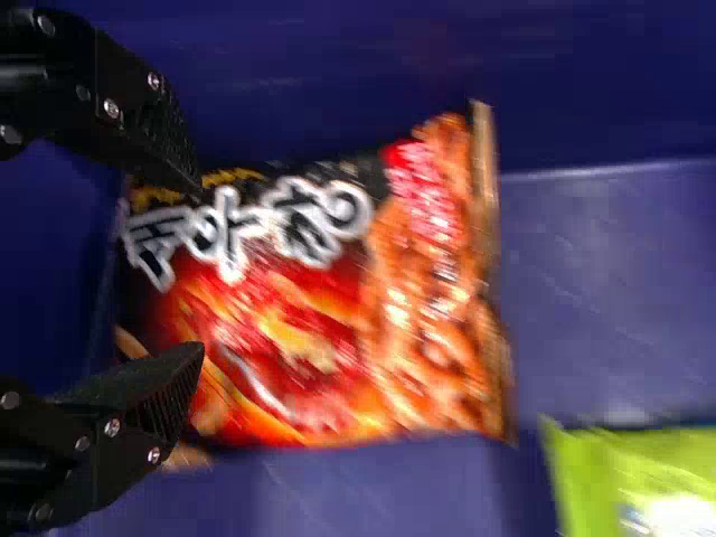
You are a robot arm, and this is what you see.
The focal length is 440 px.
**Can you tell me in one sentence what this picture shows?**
A black two-fingered gripper is reaching toward a red and black snack packet with Korean lettering, which lies in a blue bin near a partly visible lime-green packet.

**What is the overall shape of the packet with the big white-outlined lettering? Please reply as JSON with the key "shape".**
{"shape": "roughly rectangular"}

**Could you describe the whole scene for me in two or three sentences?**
The view looks down onto a dark blue surface, with a shiny packet in red, orange and black lying in the middle. Two black gripper fingers with ridged tips come in from the left, one above the other. Part of a bright yellow-green packet shows in the bottom right corner, and the image is somewhat blurred.

**Range to pixel (669, 487)? Tell me briefly.**
It's roughly 0.171 meters from the lens.

